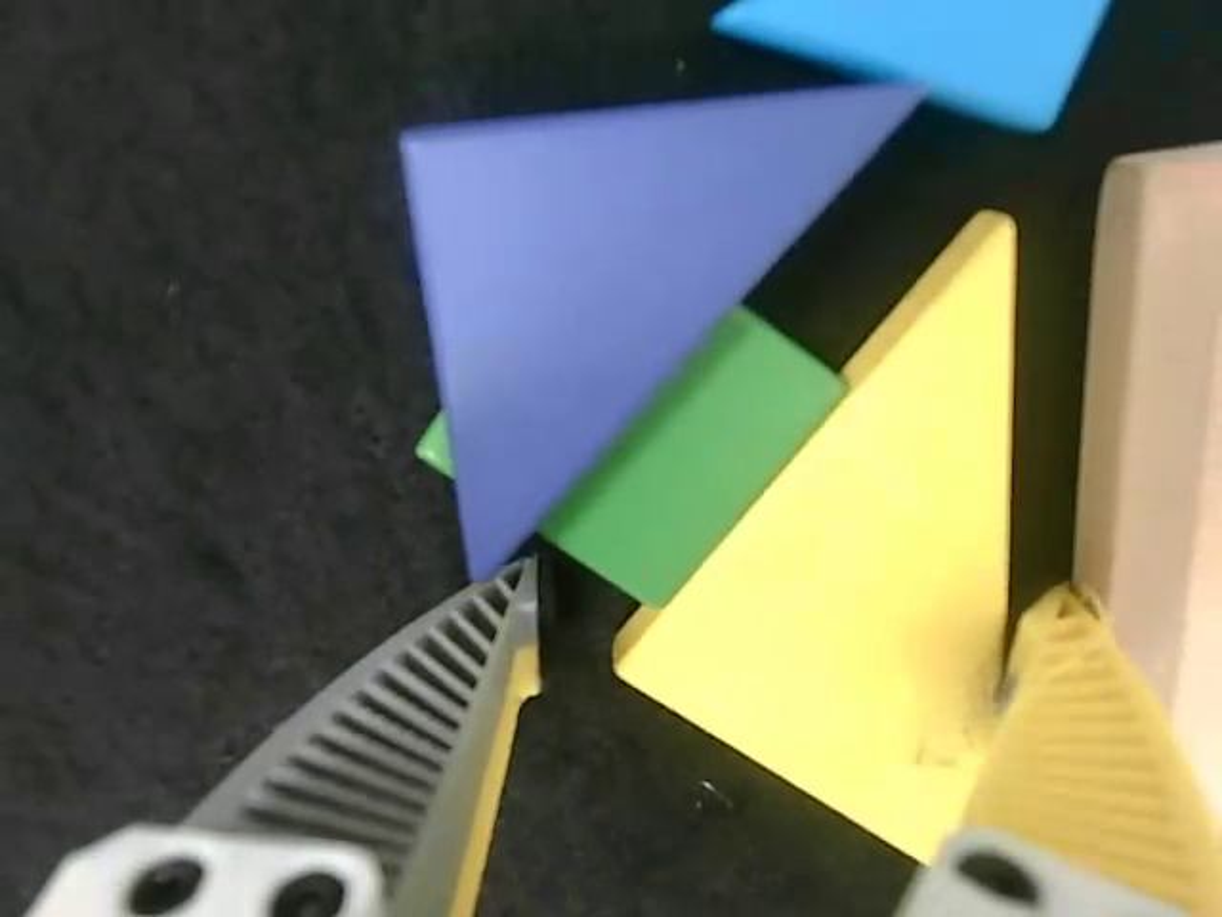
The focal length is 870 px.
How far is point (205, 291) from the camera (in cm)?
9.6
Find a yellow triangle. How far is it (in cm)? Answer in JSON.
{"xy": [858, 554], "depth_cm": 10.5}
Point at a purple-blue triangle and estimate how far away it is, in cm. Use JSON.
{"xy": [613, 289], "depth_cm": 8.2}
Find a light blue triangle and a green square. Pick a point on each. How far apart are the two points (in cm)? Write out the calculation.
Light blue triangle: pixel (915, 39), depth ≈ 8.0 cm
Green square: pixel (676, 459), depth ≈ 9.7 cm
Gap in the image plane ≈ 4.4 cm
Depth gap = 9.7 - 8.0 = 1.7 cm
Total distance = sqrt(gap in the image plane^2 + depth gap^2) = sqrt(4.4^2 + 1.7^2) = 4.7 cm
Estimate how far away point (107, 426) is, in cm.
10.2
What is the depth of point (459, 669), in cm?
10.1
